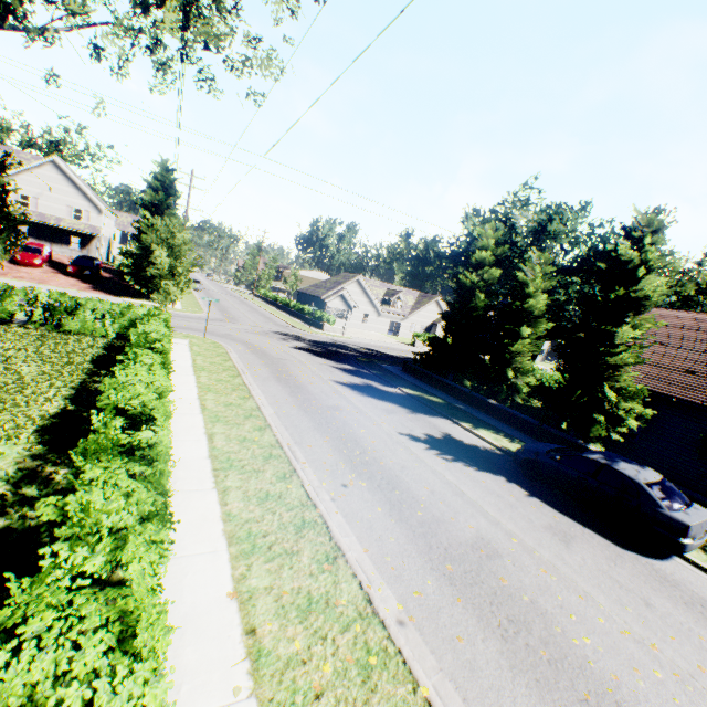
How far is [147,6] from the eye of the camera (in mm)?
15305

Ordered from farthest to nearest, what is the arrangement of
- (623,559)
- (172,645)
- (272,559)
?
1. (623,559)
2. (272,559)
3. (172,645)

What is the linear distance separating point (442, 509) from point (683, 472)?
522 inches

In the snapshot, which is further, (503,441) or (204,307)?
(204,307)

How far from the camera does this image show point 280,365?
19641mm

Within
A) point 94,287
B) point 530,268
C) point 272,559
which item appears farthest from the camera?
point 94,287

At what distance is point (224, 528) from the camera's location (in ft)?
20.6

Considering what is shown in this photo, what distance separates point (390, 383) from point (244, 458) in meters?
13.3

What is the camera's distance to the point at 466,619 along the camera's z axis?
5680 mm

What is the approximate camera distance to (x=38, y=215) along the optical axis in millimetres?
41844

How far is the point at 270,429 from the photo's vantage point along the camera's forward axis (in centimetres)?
1083

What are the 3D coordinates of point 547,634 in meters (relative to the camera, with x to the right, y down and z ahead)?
(3.14, 4.56, 5.73)

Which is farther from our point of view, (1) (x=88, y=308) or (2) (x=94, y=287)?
(2) (x=94, y=287)

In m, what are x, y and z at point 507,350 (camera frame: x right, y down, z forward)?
(8.62, -0.15, 19.78)

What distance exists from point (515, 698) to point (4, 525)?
25.5 ft

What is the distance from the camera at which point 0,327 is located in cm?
1492

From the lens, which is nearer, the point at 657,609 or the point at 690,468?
the point at 657,609

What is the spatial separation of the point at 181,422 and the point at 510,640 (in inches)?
350

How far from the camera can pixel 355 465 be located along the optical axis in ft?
32.7

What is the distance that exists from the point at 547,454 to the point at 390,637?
8.66 metres

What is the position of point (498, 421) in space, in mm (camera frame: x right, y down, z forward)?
(7371, 3447, 17938)

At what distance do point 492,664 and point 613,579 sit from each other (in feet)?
14.4

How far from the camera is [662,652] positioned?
5898mm
